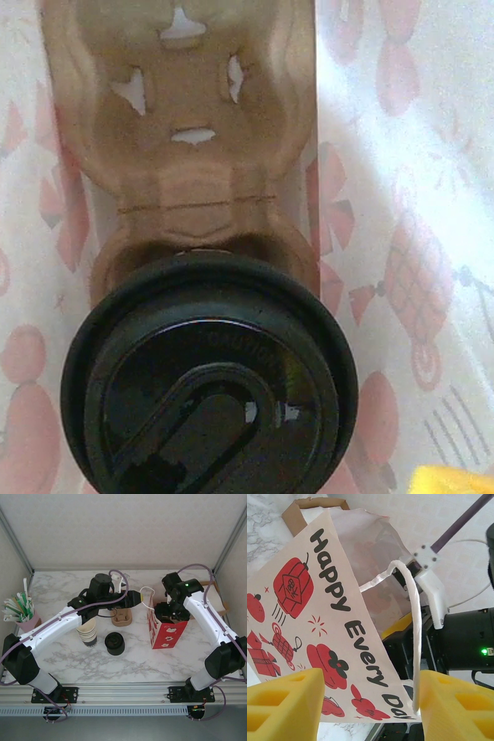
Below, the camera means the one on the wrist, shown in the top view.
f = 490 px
What lateral correction lines the TCP up with the lidded takeout coffee at pixel (209, 426)?
=> Right: 0.4 cm.
Given the gripper's current pointing direction, how far ahead of the fingertips is the lidded takeout coffee at pixel (209, 426)?
=> Approximately 3.6 cm.
